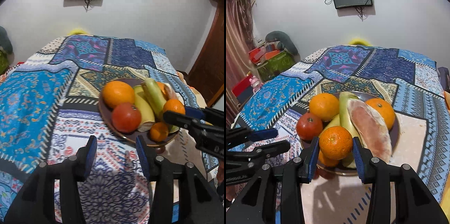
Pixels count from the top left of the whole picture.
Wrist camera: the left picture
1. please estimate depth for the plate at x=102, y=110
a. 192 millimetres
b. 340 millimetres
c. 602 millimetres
a
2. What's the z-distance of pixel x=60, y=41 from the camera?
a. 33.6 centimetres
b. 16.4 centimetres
a
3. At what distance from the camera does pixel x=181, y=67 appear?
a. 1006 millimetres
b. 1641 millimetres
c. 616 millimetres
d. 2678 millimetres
b
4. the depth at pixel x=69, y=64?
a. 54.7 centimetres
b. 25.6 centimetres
b
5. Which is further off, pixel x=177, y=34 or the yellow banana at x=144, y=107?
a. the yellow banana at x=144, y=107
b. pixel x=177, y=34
b
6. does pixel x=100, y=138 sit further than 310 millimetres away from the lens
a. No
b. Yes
a
